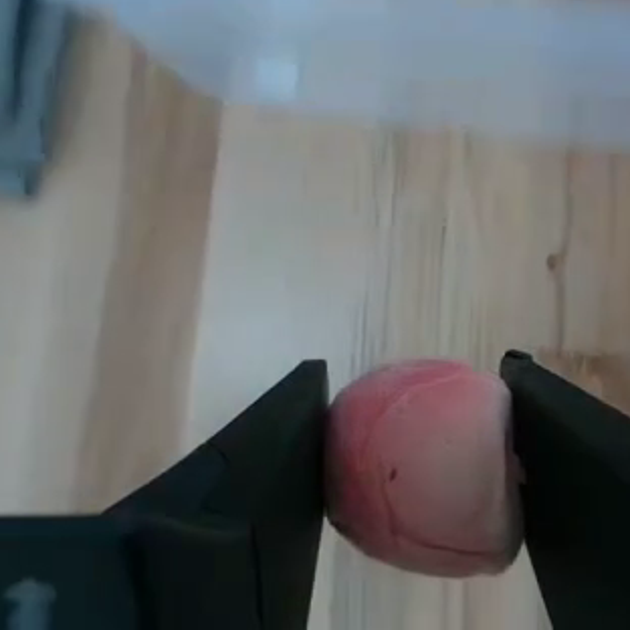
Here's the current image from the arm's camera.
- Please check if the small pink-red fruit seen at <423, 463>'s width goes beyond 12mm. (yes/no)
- yes
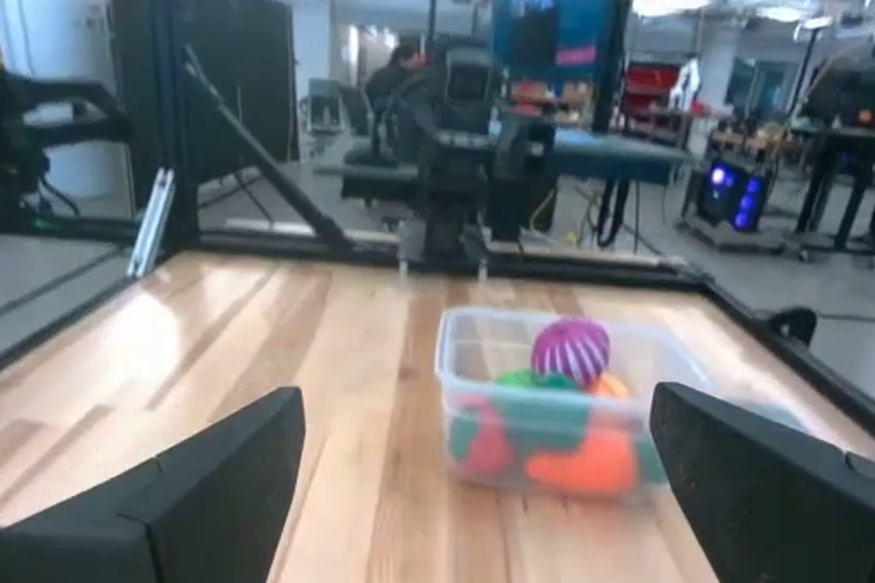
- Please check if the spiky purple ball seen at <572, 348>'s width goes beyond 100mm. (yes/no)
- no
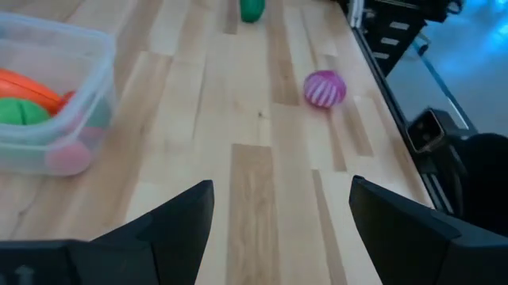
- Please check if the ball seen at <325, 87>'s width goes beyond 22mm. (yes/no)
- yes
